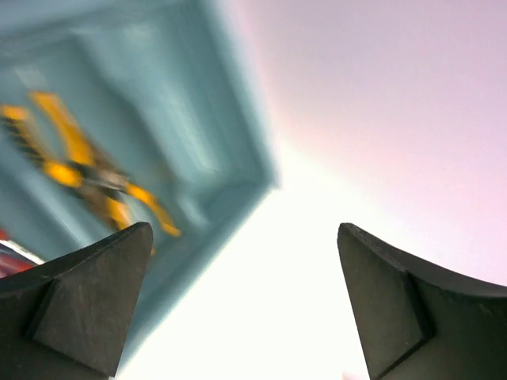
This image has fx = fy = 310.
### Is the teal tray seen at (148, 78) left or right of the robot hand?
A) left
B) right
A

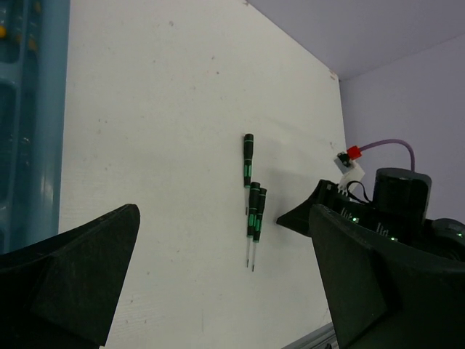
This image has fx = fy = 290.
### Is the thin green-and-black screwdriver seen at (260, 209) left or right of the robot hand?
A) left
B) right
B

